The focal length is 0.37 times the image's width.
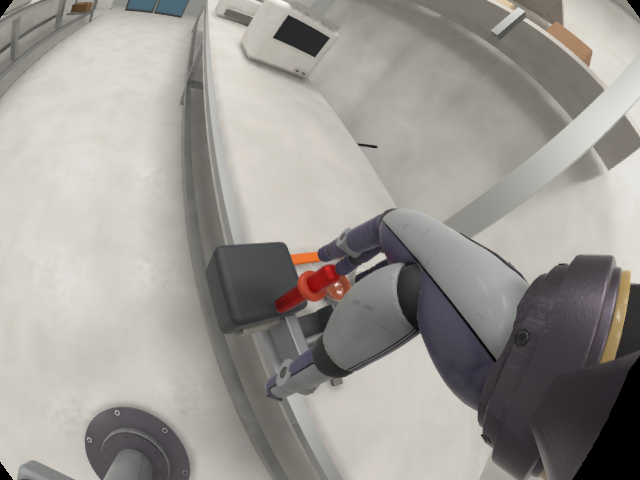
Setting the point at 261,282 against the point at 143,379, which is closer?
the point at 261,282

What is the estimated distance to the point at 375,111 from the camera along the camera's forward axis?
214.2cm

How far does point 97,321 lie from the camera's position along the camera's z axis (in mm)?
753

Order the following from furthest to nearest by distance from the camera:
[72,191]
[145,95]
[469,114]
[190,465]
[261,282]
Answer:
1. [145,95]
2. [469,114]
3. [72,191]
4. [190,465]
5. [261,282]

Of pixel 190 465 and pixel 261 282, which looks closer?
pixel 261 282

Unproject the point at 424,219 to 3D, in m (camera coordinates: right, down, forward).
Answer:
(0.047, -0.009, 0.099)

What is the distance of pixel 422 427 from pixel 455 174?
1755 millimetres

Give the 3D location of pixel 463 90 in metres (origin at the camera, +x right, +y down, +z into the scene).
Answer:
(1.218, -1.269, 1.445)

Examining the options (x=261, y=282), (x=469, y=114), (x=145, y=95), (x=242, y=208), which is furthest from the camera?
(x=145, y=95)

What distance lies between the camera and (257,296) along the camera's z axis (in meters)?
0.332

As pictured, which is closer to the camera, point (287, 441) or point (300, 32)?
point (287, 441)

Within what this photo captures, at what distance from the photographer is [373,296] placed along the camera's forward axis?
0.081 m

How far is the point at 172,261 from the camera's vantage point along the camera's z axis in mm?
1191

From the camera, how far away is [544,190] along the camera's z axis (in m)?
1.098

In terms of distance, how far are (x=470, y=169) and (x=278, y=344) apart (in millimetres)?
1856

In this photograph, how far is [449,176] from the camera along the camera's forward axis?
1.673 metres

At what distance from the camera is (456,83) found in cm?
147.5

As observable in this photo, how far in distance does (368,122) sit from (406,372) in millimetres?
2312

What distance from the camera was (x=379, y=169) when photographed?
2.182 meters

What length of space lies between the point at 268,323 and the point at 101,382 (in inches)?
44.55

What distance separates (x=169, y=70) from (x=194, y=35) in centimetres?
116.9

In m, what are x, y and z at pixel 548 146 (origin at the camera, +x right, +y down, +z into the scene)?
(0.728, -0.298, 0.449)

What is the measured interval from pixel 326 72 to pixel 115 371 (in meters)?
3.635
